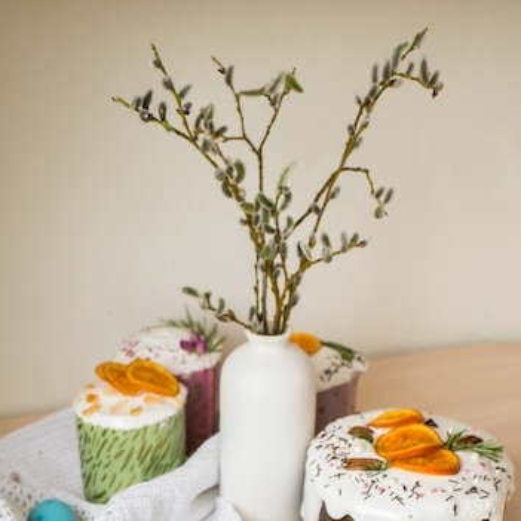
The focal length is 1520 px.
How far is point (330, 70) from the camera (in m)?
1.50
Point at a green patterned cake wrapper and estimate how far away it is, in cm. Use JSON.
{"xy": [128, 454], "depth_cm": 133.2}
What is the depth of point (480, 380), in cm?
162.5
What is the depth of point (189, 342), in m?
1.42
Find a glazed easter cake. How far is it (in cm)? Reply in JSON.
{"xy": [404, 512], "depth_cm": 119.3}
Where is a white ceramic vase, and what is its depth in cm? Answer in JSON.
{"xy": [266, 431], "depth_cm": 129.8}
